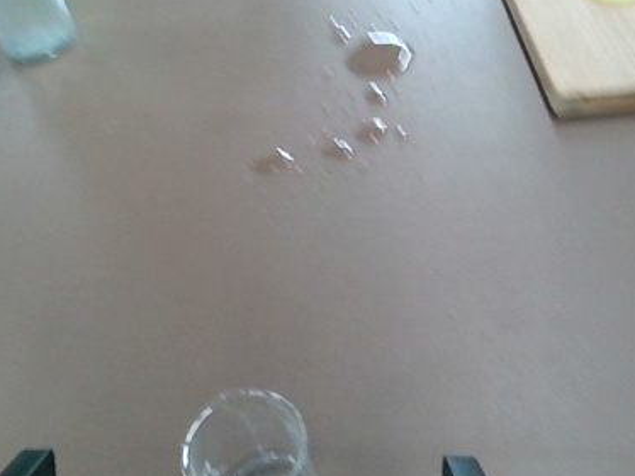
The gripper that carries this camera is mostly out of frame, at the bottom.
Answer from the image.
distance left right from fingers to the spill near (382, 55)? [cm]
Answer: 8.4 cm to the right
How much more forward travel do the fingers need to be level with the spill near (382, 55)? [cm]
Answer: About 39.7 cm
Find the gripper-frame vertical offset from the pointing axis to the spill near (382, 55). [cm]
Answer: 15.8 cm up
